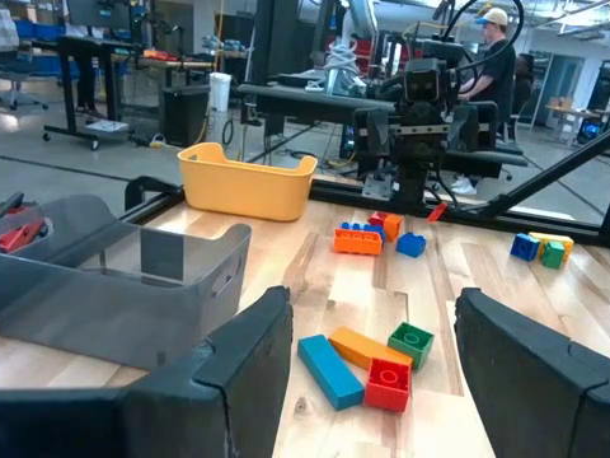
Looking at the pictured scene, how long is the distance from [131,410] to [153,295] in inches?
10.61

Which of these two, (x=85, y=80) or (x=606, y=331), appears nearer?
(x=606, y=331)

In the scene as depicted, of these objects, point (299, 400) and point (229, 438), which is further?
point (299, 400)

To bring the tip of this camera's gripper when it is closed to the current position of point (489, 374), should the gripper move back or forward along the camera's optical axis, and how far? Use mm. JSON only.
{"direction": "back", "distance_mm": 27}

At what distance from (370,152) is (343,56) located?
0.645 m

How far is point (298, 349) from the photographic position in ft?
1.173

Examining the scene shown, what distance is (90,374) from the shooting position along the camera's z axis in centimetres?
31.9

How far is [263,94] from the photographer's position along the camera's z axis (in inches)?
44.94

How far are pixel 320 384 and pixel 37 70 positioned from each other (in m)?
5.049

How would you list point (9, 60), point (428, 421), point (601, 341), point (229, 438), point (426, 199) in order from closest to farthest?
point (229, 438), point (428, 421), point (601, 341), point (426, 199), point (9, 60)

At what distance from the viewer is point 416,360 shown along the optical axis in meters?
0.344

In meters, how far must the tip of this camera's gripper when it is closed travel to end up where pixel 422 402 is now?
0.250

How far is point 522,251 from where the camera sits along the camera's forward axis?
0.598m

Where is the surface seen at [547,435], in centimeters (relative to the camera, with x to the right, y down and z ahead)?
(3.9, 3.4, 6.3)

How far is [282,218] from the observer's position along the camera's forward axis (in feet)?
2.075

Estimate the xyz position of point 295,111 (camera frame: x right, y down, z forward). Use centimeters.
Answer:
(-2.4, -32.0, 112.9)

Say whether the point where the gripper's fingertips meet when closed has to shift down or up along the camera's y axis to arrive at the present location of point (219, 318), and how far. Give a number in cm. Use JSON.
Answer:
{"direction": "down", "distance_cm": 5.7}

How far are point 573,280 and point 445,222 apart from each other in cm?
22.9

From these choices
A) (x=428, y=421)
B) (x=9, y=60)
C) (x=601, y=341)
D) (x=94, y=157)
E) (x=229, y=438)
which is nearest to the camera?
(x=229, y=438)

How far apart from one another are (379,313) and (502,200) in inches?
15.72

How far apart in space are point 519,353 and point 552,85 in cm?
474.3

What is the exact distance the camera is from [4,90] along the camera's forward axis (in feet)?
16.162

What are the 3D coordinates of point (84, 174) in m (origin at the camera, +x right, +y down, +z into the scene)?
(-1.741, -0.428, 3.400)

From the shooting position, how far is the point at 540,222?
721mm

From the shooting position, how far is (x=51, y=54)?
14.025 ft

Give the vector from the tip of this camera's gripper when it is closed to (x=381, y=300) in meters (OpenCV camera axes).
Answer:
(0.067, 0.060, 0.345)

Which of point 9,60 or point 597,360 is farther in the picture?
point 9,60
